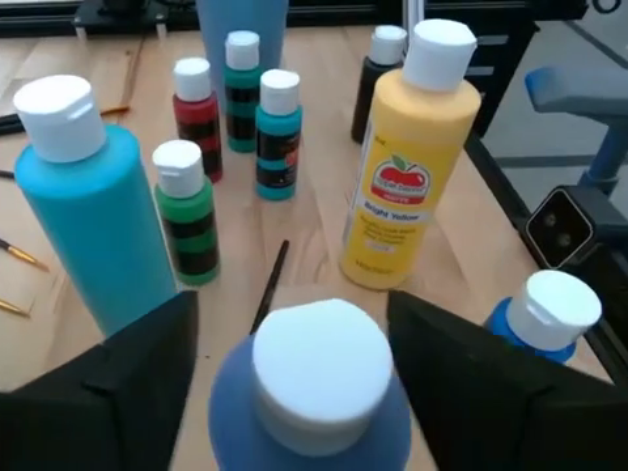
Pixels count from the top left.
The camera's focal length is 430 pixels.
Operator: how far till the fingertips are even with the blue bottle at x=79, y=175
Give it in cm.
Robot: 6.1 cm
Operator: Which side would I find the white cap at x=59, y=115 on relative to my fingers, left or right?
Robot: left
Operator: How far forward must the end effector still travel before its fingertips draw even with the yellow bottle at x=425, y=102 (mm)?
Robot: 106 mm
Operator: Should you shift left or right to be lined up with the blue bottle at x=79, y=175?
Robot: left
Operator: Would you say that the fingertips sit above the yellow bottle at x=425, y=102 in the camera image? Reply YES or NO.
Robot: NO
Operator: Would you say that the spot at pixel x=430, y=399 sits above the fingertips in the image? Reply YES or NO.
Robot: NO
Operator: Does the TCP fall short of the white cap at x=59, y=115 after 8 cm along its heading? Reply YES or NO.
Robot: NO
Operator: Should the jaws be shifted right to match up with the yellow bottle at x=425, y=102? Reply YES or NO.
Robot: YES
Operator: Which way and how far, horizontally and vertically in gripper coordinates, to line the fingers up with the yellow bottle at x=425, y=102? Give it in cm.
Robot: right by 6.7 cm; up by 4.8 cm
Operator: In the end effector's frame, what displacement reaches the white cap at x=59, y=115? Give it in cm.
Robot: left by 7.8 cm; up by 4.6 cm; forward by 5.5 cm
